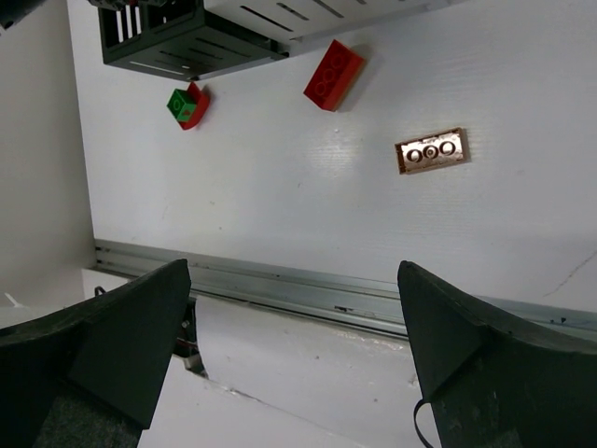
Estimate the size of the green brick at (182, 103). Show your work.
Actual size ≈ 3.9 cm
Edges: (175, 117), (188, 92)
Apparent size = √((188 − 175)² + (117 − 92)²) = 28 px
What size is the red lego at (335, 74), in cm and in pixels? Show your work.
Actual size ≈ 6.4 cm
Edges: (318, 105), (350, 49)
Apparent size = √((350 − 318)² + (105 − 49)²) = 64 px
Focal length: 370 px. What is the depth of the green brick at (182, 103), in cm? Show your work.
Distance = focal length × actual size / apparent size = 370 × 3.9 / 28 = 51.5 cm
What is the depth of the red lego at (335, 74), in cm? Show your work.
Distance = focal length × actual size / apparent size = 370 × 6.4 / 64 = 37.0 cm
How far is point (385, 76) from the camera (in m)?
0.38
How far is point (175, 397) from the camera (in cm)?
68.6
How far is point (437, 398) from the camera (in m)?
0.10
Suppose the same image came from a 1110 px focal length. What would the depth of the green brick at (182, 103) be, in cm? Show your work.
Distance = focal length × actual size / apparent size = 1110 × 3.9 / 28 = 154.6 cm
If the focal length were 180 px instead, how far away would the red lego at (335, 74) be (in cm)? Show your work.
Distance = focal length × actual size / apparent size = 180 × 6.4 / 64 = 18.0 cm
